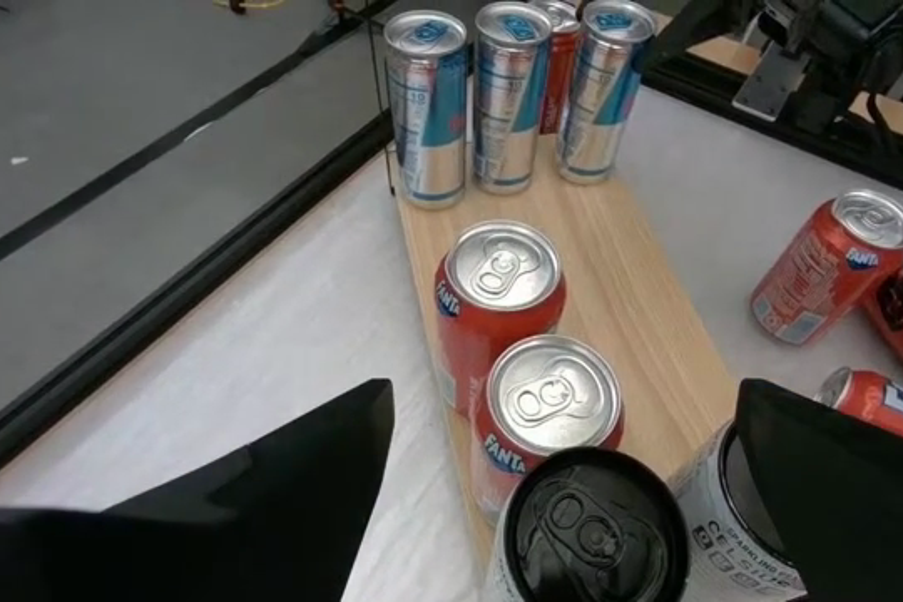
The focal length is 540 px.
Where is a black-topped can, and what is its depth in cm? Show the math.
Pixel: (591, 545)
Edges: (497, 525), (684, 525)
Size in the image = 684 − 497 = 187 px
Real size ≈ 5.5 cm
Depth = focal length × real size / size in the image = 540 × 5.5 / 187 = 15.9 cm
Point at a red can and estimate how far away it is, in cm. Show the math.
Pixel: (500, 281)
Edges: (440, 351), (548, 241)
Size in the image = √((548 − 440)² + (351 − 241)²) = 154 px
Real size ≈ 7.7 cm
Depth = focal length × real size / size in the image = 540 × 7.7 / 154 = 27.0 cm
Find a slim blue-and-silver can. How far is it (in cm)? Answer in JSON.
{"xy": [427, 59], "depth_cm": 33.1}
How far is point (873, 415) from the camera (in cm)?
34.5
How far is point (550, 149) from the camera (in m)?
0.493
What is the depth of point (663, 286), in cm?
41.6
